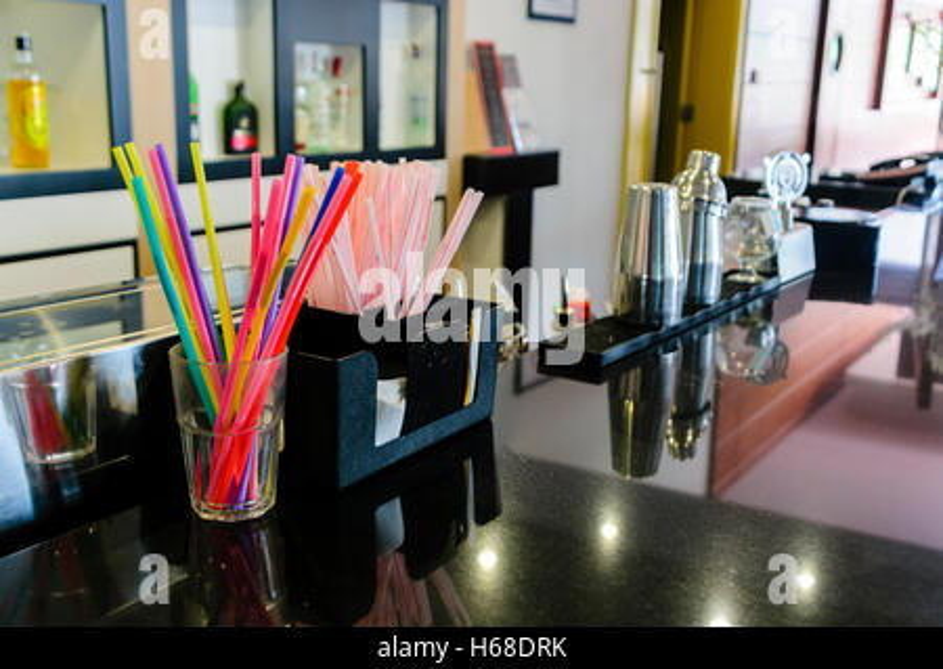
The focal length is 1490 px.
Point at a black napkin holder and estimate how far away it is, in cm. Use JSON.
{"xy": [357, 376], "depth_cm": 100.2}
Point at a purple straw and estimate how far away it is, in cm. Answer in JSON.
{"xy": [189, 250], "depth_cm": 95.0}
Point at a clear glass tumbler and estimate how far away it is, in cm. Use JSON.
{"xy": [229, 433], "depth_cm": 95.5}
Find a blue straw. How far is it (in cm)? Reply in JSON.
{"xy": [170, 294], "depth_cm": 94.7}
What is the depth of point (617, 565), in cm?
94.7
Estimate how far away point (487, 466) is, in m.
1.109
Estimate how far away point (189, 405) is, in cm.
96.3
